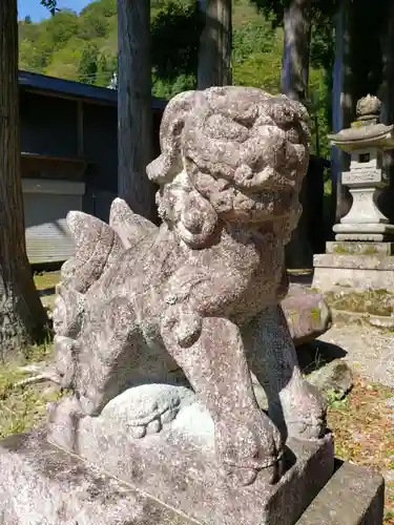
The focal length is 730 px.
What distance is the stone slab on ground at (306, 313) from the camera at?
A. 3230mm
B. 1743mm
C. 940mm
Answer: A
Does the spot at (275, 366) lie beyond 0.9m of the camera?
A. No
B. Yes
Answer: B
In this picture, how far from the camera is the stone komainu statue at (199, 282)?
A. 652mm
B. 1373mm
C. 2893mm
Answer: B
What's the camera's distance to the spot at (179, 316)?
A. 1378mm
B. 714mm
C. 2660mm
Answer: A
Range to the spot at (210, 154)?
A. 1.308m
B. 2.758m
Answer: A
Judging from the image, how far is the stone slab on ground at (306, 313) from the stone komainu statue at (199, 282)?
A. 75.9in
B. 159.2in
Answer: A
